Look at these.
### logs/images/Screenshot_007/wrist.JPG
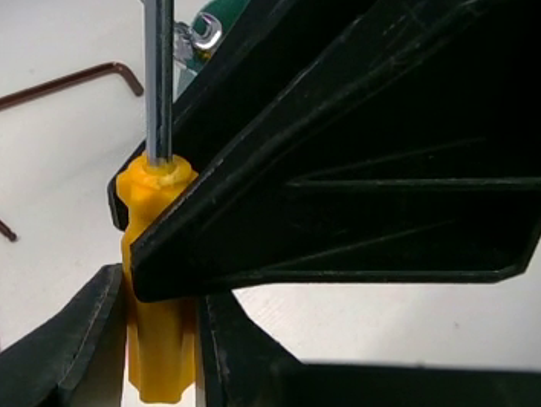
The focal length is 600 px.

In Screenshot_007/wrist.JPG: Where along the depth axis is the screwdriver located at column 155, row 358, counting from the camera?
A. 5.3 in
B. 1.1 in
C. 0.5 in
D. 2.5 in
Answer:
A
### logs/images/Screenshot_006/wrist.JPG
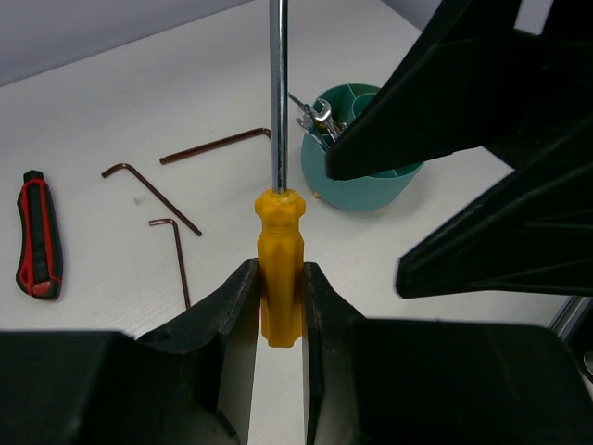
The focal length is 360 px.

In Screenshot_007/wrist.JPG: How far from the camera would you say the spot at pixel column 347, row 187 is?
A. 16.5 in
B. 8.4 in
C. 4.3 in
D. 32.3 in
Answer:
C
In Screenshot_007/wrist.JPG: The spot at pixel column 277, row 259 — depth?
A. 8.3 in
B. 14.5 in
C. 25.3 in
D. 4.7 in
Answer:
D
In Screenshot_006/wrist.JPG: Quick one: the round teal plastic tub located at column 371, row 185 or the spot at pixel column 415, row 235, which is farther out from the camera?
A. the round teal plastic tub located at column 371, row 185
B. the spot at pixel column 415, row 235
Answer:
B
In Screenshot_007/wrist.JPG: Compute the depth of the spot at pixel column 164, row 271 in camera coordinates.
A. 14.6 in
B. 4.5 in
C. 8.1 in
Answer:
B
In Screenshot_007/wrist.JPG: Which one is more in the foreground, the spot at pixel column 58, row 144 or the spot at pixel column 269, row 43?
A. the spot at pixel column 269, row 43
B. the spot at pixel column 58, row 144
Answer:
A
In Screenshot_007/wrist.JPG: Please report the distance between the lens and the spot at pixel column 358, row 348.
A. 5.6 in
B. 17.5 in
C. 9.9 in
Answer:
B
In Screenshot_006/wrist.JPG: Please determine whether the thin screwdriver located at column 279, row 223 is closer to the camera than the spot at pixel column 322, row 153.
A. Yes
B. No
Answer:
A
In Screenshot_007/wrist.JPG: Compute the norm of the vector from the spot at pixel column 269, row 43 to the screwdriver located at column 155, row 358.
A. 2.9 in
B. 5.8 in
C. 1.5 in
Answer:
A
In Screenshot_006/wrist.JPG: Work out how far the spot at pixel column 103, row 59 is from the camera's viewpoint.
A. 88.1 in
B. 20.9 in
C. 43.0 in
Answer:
B
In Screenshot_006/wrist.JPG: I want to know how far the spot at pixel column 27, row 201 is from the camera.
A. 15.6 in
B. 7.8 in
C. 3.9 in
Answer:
A
